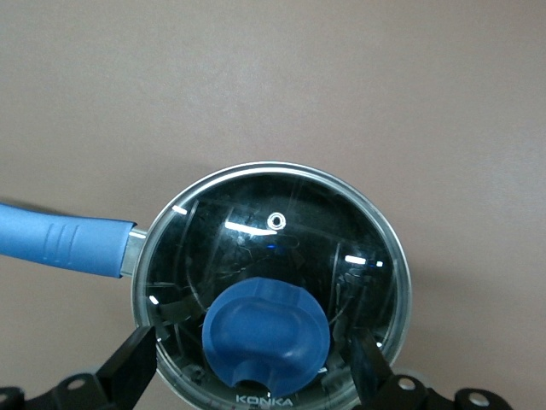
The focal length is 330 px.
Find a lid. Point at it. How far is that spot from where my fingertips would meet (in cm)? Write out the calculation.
Where the fingertips would meet: at (254, 333), depth ~ 16.4 cm
Lid: at (283, 224), depth ~ 19.5 cm
Forward = object depth - fingertip depth = 19.5 - 16.4 = 3.1 cm
Right of the fingertips ~ 1.5 cm
Down from the fingertips ~ -5.3 cm
Total distance = sqrt(forward**2 + right**2 + down**2) = sqrt(3.1**2 + 1.5**2 + (-5.3)**2) = 6.3 cm
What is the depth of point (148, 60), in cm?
27.0
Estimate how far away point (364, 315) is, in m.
0.207
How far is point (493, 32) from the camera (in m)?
0.265
